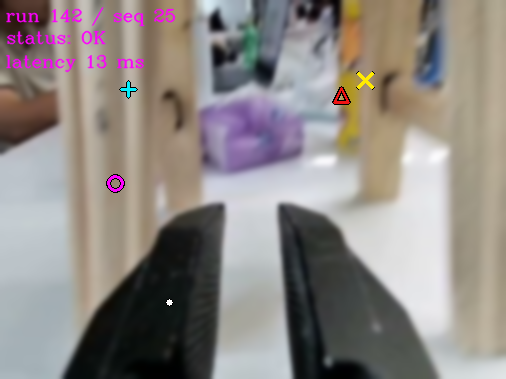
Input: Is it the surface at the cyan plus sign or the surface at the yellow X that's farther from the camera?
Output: The surface at the yellow X
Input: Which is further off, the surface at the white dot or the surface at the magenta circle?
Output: The surface at the magenta circle
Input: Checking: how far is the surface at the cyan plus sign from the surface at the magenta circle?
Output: 4.0 centimeters
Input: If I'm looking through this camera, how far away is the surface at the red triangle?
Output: 45.8 centimeters
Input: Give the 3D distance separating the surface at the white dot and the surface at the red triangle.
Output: 44.3 centimeters
